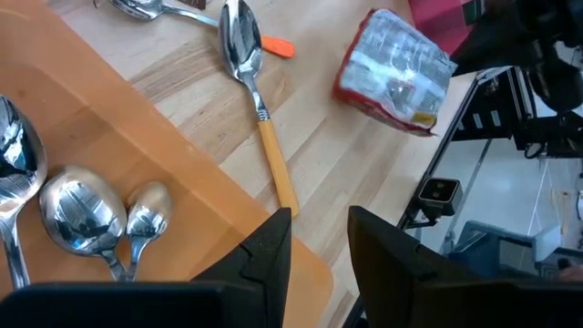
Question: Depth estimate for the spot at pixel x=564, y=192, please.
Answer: 4841 mm

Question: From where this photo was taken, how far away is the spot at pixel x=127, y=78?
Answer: 198 mm

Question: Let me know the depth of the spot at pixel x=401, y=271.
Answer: 65 mm

